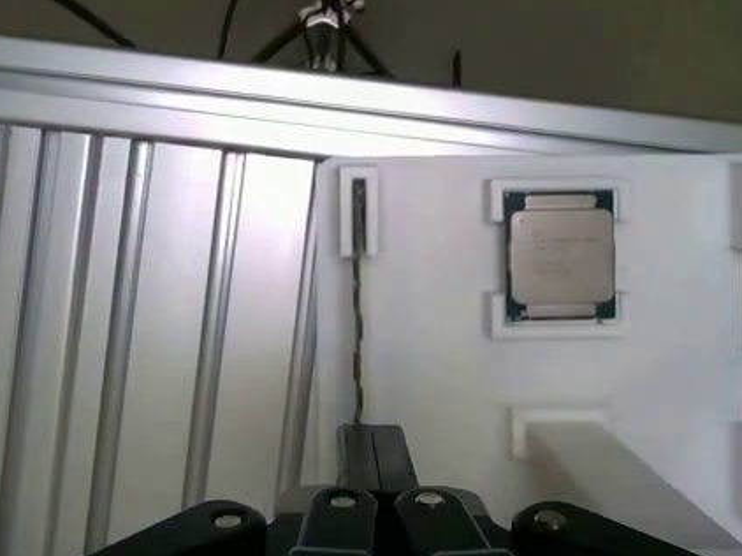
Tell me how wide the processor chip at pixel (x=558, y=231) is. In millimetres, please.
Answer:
42 millimetres
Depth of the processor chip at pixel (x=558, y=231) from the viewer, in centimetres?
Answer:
27.5 centimetres
